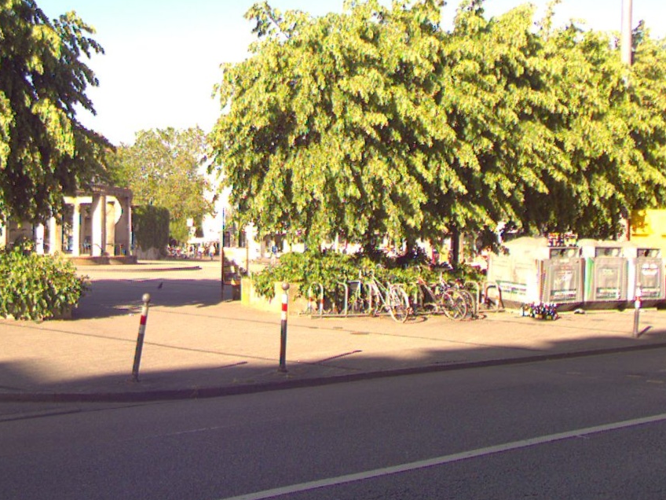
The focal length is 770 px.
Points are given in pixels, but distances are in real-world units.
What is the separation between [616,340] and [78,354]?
29.4ft

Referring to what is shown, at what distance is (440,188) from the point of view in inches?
717

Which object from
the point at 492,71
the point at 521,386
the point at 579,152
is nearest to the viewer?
the point at 521,386

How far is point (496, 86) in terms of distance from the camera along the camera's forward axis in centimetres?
1834

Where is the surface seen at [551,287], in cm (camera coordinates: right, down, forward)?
(469, 78, 1843)

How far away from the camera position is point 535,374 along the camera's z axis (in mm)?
10014

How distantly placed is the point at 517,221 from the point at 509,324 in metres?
8.68

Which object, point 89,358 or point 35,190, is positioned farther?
point 35,190

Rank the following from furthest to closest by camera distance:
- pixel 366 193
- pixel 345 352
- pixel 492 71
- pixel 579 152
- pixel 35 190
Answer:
pixel 579 152 → pixel 492 71 → pixel 366 193 → pixel 35 190 → pixel 345 352

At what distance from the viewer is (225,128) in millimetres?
17574

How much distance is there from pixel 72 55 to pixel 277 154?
479 cm

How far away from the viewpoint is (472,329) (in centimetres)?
1432

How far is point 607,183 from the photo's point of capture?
20.4m

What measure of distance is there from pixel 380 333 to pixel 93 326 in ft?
15.4

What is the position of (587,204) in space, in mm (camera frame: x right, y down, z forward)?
(6436, -1178, 21876)

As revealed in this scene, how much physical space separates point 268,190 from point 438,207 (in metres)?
5.78

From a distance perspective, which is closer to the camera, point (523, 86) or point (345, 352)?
point (345, 352)

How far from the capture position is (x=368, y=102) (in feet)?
53.5

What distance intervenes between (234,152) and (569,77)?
8.41m

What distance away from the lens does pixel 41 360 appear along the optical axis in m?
8.99

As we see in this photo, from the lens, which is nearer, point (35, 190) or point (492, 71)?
point (35, 190)

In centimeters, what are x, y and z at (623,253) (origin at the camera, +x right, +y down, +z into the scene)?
(671, 7, 2009)

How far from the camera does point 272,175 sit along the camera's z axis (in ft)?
54.0
